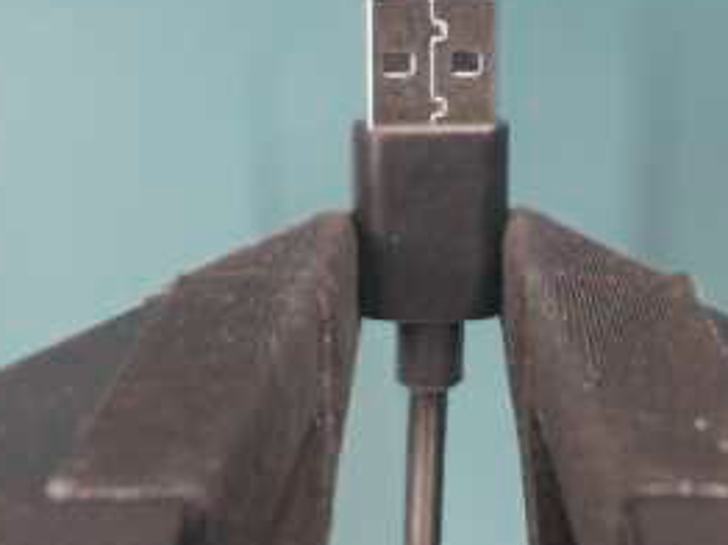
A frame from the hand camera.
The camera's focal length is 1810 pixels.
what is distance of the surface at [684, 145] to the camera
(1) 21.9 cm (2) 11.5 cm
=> 1
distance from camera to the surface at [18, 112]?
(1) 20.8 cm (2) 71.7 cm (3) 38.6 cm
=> 1
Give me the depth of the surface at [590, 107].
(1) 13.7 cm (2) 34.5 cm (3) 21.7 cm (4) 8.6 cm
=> 3
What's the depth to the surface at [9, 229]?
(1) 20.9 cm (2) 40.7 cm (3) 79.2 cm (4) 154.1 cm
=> 1
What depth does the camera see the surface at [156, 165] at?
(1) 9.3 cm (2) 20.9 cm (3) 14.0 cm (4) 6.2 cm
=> 2
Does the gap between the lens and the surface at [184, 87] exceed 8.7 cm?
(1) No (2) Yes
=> 2
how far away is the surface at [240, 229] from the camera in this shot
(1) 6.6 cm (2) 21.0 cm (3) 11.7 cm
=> 2
